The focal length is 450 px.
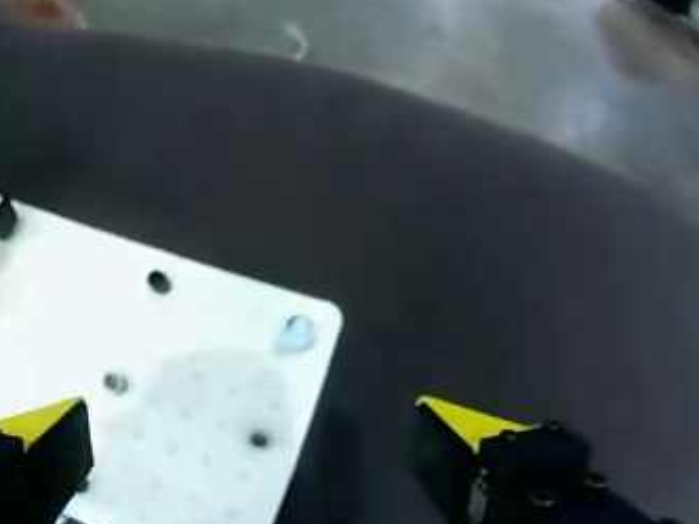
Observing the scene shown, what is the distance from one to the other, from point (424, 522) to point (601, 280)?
0.191 m

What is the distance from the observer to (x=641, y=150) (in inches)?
52.98

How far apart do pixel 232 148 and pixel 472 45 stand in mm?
1488

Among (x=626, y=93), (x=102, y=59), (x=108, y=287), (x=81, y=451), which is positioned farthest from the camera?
(x=626, y=93)

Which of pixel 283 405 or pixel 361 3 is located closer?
pixel 283 405

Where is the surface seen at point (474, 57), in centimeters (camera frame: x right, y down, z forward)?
(47.1, -71.3, 143.3)

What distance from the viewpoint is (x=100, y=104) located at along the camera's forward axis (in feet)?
0.924

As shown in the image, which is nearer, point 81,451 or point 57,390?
point 81,451

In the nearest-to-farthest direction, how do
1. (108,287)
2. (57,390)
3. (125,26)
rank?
(57,390) < (108,287) < (125,26)

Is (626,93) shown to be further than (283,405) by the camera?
Yes

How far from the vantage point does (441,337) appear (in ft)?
0.802

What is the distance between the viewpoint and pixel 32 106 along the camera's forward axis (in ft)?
0.901

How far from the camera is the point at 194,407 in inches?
8.11

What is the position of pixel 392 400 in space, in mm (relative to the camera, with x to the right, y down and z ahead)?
(24, 73, 227)

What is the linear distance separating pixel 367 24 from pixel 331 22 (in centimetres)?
13.0

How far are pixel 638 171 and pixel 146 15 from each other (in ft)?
6.197

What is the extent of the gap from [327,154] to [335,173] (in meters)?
0.016

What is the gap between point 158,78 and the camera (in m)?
0.297

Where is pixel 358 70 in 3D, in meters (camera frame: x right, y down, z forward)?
(0.047, -0.610, 1.340)

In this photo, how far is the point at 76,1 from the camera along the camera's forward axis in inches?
55.91

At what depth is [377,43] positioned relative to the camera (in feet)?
4.632

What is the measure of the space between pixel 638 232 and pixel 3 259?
448mm

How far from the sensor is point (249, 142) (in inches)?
11.07
